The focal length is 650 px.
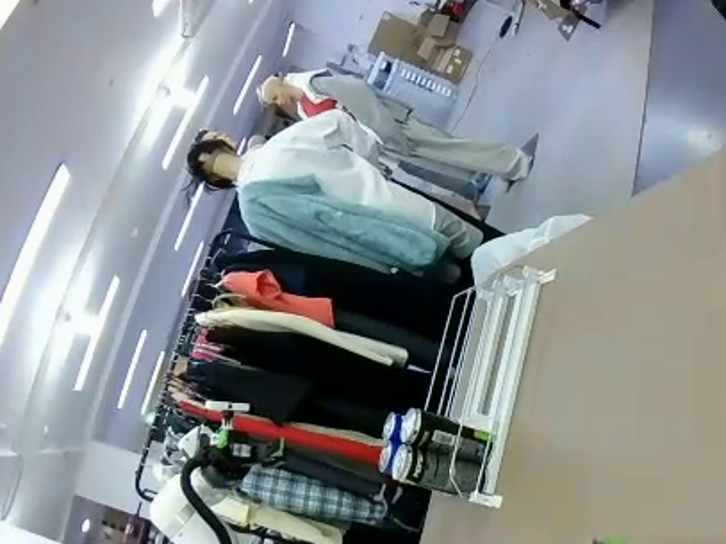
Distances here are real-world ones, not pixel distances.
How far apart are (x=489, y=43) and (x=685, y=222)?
18.233ft

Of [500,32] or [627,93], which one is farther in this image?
[500,32]

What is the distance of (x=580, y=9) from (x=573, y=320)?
3.486m

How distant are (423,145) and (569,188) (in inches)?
34.45

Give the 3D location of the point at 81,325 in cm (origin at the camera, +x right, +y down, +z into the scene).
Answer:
(-196.1, 32.6, 419.1)

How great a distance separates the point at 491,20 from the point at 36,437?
5.217m

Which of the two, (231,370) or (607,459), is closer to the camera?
(607,459)

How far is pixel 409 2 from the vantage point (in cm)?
605.5

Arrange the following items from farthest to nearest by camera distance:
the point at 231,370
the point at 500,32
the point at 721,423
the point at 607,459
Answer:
the point at 500,32 → the point at 231,370 → the point at 607,459 → the point at 721,423

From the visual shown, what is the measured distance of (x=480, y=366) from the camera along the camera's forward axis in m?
1.098

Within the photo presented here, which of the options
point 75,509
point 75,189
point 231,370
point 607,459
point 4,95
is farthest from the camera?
point 75,509

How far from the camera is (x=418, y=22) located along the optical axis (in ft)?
19.366

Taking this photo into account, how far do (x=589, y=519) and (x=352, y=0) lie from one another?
6226mm

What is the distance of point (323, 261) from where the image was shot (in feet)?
7.493

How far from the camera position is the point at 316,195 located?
225.1 cm

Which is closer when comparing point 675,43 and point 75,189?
point 675,43

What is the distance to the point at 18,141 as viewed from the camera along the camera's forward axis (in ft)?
9.909

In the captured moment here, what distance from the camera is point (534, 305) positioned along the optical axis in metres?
0.988

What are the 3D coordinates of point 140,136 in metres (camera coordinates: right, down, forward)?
(-1.580, -0.975, 4.340)

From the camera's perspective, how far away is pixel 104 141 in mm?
3897

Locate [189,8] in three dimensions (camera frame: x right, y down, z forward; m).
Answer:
(-1.290, -1.941, 4.375)

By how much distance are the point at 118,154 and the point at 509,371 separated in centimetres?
377.7

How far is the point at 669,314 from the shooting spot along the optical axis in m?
0.654
